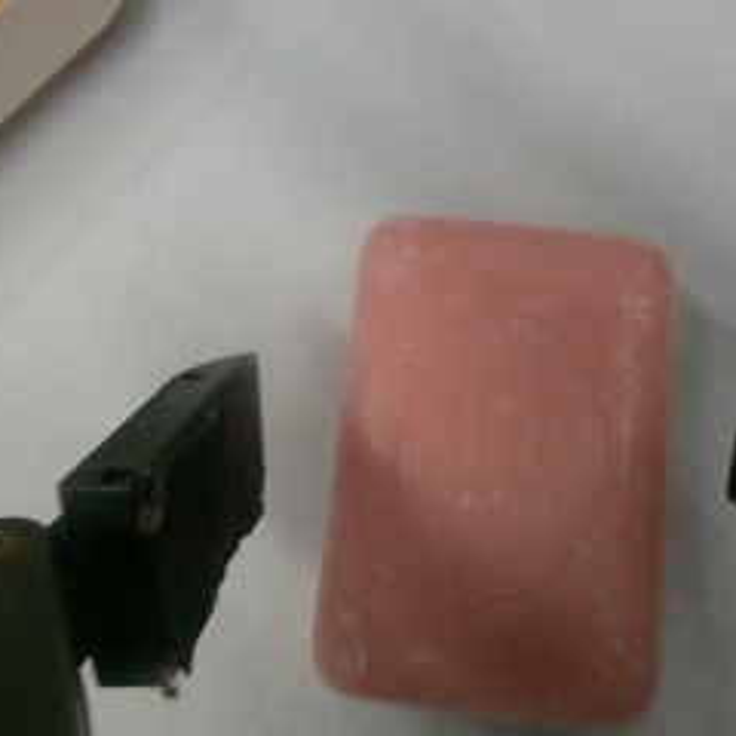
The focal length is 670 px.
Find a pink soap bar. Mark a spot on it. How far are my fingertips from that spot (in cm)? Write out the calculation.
Where the fingertips would meet: at (484, 406), depth ≈ 11.2 cm
Pink soap bar: at (489, 614), depth ≈ 9.8 cm
Forward = object depth − fingertip depth = 9.8 − 11.2 = -1.4 cm
Right of the fingertips ≈ 0.0 cm
Down from the fingertips ≈ 3.0 cm
Distance = √(forward² + right² + down²) = √((-1.4)² + 0.0² + 3.0²) = 3.3 cm
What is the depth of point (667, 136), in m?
0.143
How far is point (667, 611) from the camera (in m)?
0.125
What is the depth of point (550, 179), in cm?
14.1
